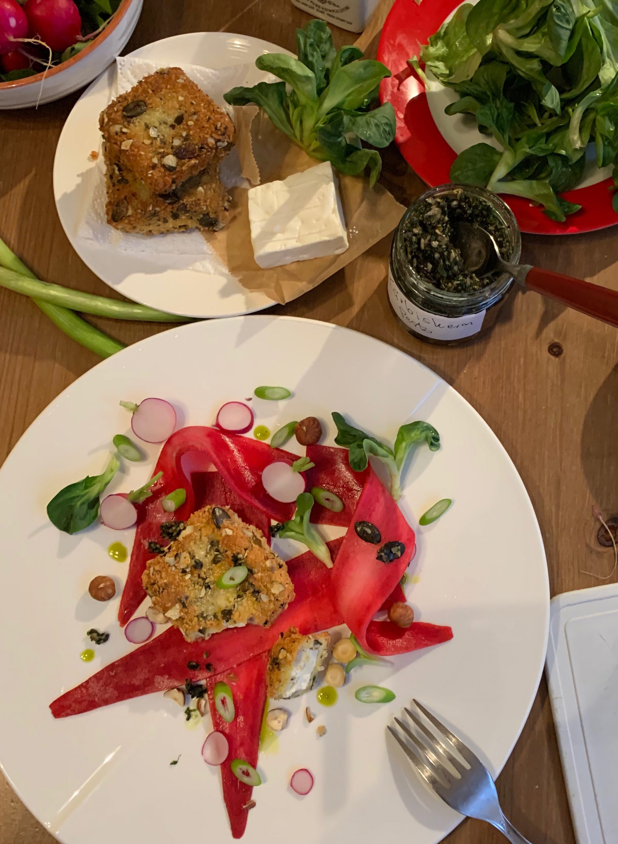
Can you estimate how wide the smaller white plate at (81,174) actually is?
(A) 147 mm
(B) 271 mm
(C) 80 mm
A
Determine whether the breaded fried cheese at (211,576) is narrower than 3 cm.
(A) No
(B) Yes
A
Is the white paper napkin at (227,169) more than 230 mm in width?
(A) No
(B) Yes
A
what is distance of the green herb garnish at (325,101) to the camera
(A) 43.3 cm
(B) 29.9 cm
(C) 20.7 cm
A
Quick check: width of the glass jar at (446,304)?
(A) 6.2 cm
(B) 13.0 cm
A
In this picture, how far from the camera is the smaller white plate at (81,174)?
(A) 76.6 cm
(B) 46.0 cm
B
